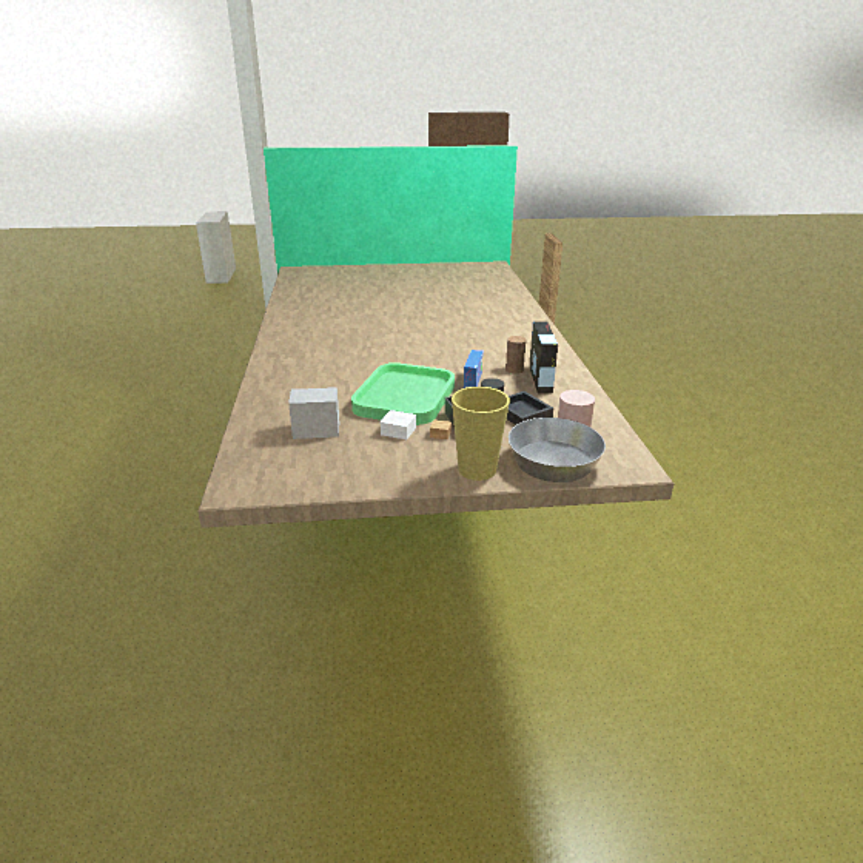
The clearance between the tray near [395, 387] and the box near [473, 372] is 1.8 cm.
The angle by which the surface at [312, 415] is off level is 90°.
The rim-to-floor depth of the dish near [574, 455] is 3.3 cm.
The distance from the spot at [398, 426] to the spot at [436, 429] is 5.9 cm.
